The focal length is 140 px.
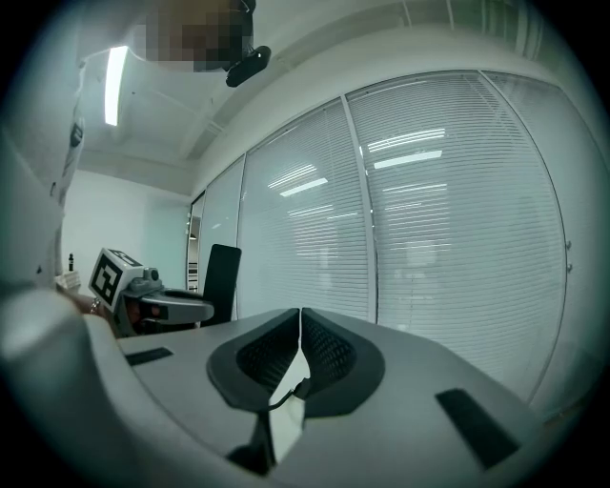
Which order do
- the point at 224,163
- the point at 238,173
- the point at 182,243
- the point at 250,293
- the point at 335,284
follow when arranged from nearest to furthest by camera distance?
the point at 335,284 < the point at 250,293 < the point at 238,173 < the point at 224,163 < the point at 182,243

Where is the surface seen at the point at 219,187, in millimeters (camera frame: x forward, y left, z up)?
(1577, 1070, 677)

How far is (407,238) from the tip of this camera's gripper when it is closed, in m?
0.615

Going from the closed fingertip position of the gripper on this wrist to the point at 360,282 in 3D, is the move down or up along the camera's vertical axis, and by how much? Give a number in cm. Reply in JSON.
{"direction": "down", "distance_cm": 13.9}

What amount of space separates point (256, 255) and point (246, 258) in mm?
135

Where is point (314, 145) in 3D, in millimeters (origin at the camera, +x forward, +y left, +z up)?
(863, -57, 648)

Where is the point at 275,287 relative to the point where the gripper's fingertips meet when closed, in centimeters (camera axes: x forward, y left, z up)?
(80.3, 18.8, -24.8)

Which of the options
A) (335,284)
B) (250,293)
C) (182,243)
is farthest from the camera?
(182,243)

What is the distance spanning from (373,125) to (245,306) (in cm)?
154.4

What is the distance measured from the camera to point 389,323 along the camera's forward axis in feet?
1.748

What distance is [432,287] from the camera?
45.4cm

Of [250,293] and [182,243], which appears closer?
[250,293]

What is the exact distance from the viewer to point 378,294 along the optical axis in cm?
57.6

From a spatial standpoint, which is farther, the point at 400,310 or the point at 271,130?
the point at 271,130

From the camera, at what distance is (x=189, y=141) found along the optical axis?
189.2 cm

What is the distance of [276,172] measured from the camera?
1.024 m

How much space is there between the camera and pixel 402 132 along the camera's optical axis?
0.556 m

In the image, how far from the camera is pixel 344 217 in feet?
2.328

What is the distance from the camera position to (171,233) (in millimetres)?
2117

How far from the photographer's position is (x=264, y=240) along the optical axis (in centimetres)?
100.8

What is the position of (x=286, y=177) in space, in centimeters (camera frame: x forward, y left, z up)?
(96.4, 13.6, 45.2)

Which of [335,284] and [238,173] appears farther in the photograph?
[238,173]

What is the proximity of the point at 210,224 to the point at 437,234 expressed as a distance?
2.072 meters

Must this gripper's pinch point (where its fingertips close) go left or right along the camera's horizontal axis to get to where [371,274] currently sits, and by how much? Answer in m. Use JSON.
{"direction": "right", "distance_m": 0.288}

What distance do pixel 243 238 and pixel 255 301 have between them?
52.0 cm

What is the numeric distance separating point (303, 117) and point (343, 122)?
1.274ft

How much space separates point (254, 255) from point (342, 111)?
121.1 centimetres
